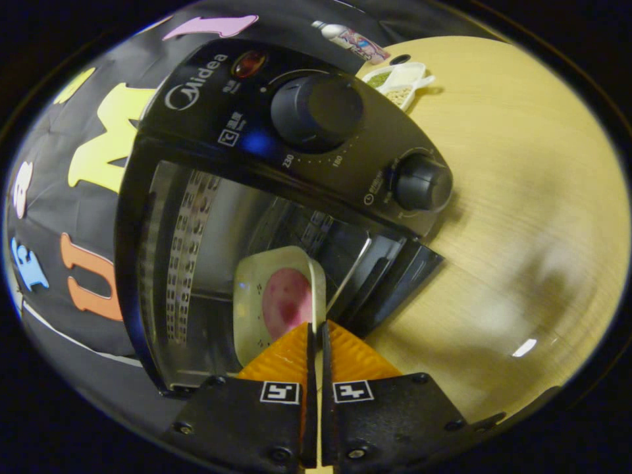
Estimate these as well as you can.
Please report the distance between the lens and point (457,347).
about 10.5 cm
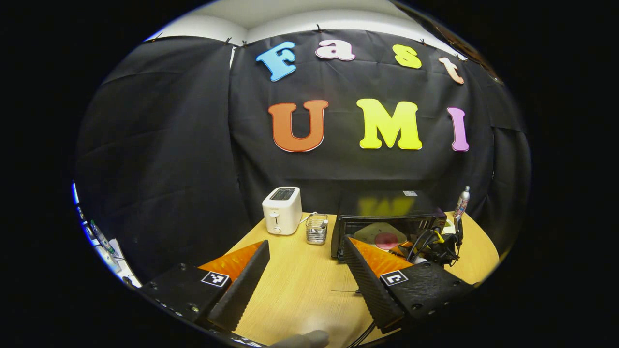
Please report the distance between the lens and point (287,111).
about 69.9 cm
